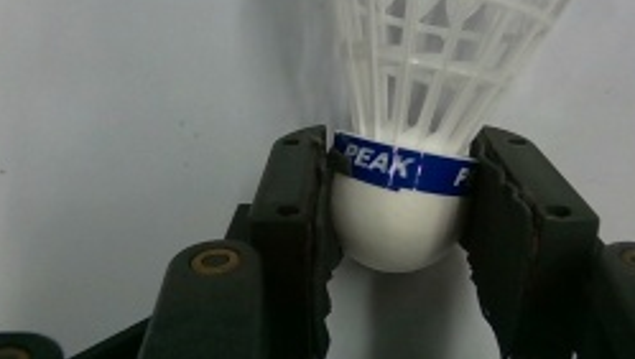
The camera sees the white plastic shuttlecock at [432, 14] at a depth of 0.07m.
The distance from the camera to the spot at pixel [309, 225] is 0.07m.
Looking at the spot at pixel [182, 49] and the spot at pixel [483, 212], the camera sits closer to the spot at pixel [483, 212].
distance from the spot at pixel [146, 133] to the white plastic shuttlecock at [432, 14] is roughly 0.08m
